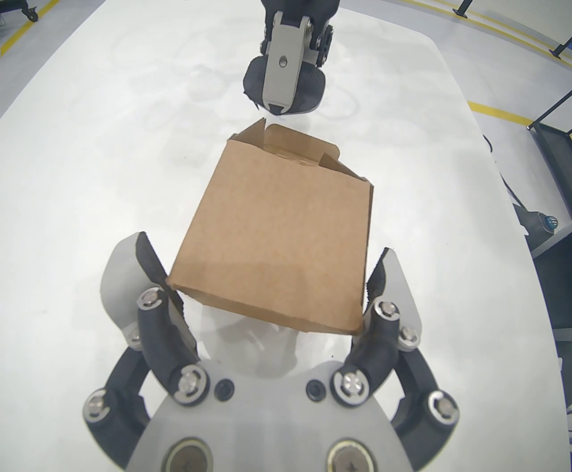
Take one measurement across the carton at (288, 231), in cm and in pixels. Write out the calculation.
Real span ~ 8.3 cm
Endpoints: (201, 199), (366, 261)
Span in pixels = sqrt((366 - 201)**2 + (261 - 199)**2) = 176 px
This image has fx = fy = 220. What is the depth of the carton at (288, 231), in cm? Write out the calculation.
Depth = focal length * real span / span in pixels = 220 * 8.3 / 176 = 10.4 cm
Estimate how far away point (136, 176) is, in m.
0.19
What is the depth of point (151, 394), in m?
0.13
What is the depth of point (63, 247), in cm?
15.5
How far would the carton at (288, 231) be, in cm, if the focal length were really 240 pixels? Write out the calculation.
Depth = focal length * real span / span in pixels = 240 * 8.3 / 176 = 11.3 cm
